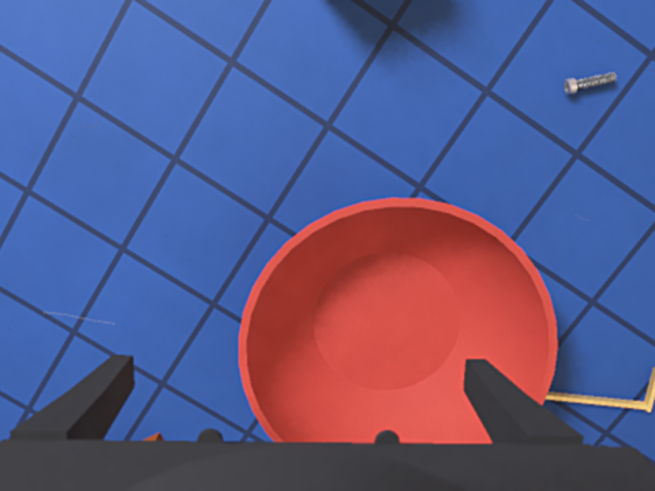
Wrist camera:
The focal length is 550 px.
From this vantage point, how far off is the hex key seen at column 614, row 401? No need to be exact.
Approximately 0.25 m.
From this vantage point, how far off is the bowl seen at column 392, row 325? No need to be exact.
Approximately 0.24 m.
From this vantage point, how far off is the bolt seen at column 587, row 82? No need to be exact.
Approximately 0.22 m.
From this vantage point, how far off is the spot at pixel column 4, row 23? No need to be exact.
Approximately 0.22 m.
